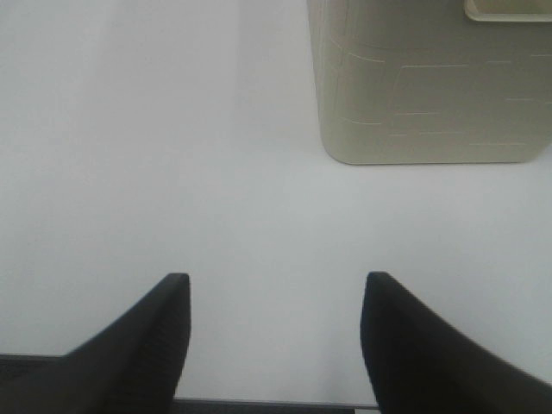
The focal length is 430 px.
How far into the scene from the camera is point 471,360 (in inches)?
2.99

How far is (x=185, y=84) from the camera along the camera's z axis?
45.3 cm

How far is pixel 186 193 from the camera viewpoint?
38.2 centimetres

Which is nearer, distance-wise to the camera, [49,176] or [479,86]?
[479,86]

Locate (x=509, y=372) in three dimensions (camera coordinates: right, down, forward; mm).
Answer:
(39, 30, 73)

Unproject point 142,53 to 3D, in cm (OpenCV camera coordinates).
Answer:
(-14.6, -15.1, 47.5)

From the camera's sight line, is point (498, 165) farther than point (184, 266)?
Yes

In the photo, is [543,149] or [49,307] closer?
[49,307]

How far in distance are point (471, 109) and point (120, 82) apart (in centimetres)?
33.7

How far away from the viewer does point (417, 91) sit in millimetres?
318

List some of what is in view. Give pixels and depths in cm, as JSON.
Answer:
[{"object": "beige basket", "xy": [431, 86], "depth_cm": 31.3}]

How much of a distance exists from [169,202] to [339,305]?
0.551 ft

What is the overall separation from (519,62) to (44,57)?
45.0 centimetres

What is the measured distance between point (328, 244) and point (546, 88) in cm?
20.0

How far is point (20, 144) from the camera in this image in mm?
404

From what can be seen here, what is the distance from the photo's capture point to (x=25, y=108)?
0.428 meters

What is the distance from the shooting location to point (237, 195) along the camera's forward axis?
15.08 inches

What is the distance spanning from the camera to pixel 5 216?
0.363 metres
